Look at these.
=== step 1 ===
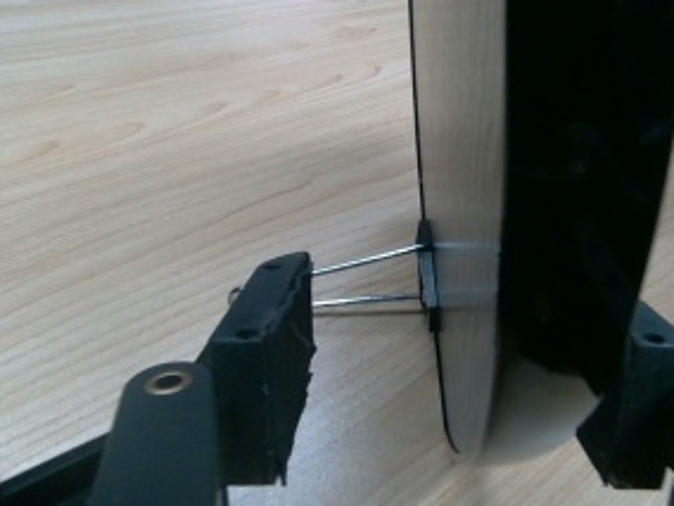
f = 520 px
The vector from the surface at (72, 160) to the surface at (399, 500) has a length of 21.9 cm.
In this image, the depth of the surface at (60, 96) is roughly 30.6 cm.
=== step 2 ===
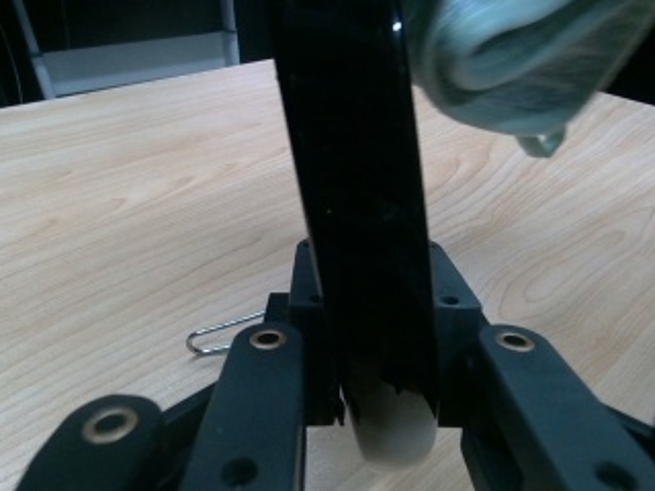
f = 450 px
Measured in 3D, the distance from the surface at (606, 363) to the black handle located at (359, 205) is 19.1 cm.
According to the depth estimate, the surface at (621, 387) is 18.8 cm from the camera.
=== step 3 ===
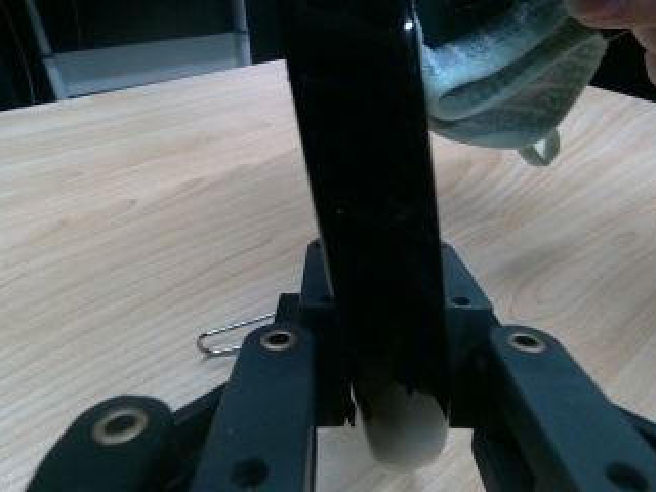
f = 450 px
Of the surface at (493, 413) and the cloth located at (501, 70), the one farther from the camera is the cloth located at (501, 70).
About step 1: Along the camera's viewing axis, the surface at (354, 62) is 36.7 cm out.
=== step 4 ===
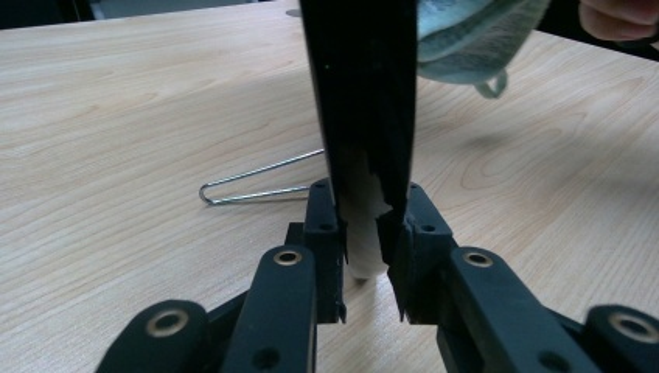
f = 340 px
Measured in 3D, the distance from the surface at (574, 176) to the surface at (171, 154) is 25.8 cm.
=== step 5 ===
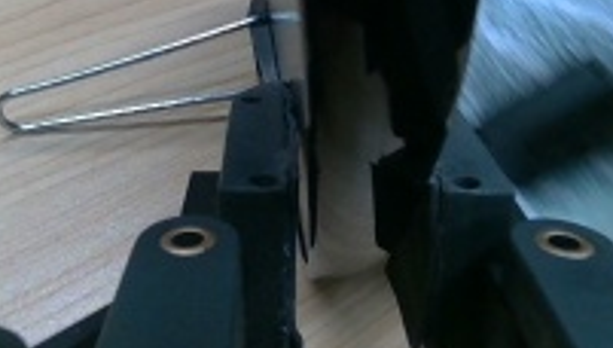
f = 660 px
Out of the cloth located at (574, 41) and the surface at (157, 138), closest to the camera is the cloth located at (574, 41).
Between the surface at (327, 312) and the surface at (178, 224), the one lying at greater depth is the surface at (327, 312).
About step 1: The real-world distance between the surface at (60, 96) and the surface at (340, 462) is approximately 26.8 cm.
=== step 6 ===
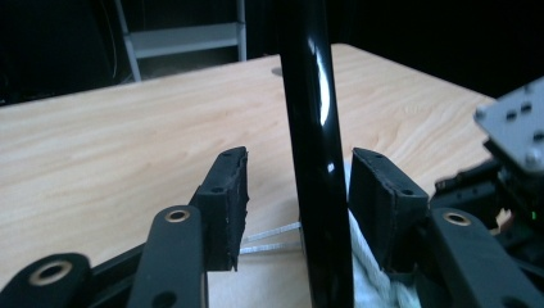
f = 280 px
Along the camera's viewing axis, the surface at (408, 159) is 34.0 cm out.
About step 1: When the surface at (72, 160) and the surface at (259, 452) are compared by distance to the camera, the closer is the surface at (259, 452).
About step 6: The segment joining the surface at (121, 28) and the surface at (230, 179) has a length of 177.8 cm.
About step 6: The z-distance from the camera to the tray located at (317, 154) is 7.6 cm.
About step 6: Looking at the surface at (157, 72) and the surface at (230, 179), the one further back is the surface at (157, 72).
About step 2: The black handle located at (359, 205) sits 6.2 cm from the camera.
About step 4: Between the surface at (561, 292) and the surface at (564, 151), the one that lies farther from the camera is the surface at (564, 151).
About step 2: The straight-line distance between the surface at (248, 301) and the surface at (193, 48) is 179.7 cm.
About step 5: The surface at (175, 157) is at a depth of 17.3 cm.
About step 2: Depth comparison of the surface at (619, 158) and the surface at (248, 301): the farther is the surface at (619, 158).
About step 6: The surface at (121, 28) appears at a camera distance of 150.4 cm.
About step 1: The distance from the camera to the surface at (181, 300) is 19.6 cm.
